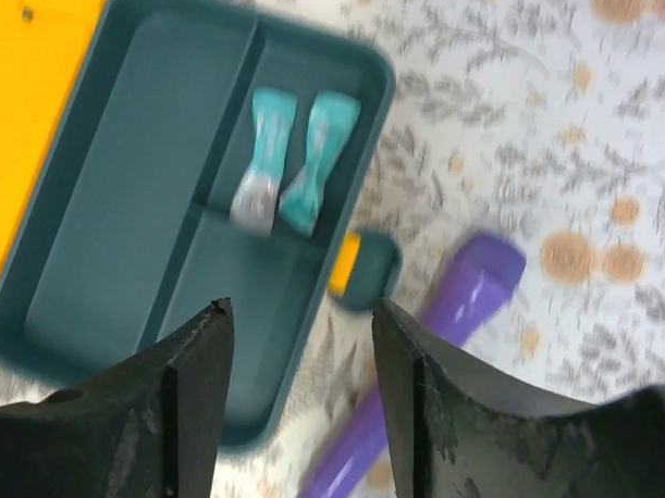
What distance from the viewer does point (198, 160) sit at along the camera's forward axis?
0.254 meters

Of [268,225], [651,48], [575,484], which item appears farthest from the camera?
[651,48]

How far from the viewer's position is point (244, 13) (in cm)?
24.1

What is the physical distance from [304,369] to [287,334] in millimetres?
112

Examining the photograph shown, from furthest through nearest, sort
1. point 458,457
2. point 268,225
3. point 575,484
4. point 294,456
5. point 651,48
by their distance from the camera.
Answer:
1. point 651,48
2. point 294,456
3. point 268,225
4. point 458,457
5. point 575,484

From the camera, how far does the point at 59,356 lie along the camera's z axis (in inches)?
9.54

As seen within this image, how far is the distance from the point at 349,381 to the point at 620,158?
26.2 centimetres

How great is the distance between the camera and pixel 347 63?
25.1cm

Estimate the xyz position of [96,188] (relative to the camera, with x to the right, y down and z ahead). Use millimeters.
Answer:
(-130, -33, 252)

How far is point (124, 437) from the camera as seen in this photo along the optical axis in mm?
61

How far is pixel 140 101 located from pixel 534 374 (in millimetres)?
322

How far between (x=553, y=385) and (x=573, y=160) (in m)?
0.168

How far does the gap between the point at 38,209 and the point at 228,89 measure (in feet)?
0.386

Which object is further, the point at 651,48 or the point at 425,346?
the point at 651,48

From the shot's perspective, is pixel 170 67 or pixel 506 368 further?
pixel 506 368

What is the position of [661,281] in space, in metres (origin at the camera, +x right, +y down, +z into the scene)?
(0.240, 0.024, 0.356)

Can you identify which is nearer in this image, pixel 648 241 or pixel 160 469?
pixel 160 469

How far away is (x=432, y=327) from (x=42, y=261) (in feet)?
0.791

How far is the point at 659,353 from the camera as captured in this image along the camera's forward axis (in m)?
0.352

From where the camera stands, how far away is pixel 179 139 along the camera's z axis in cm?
25.5

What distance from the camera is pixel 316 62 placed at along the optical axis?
0.838 feet

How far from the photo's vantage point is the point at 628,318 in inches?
13.95

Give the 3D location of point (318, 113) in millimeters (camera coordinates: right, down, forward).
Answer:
(-8, -72, 251)
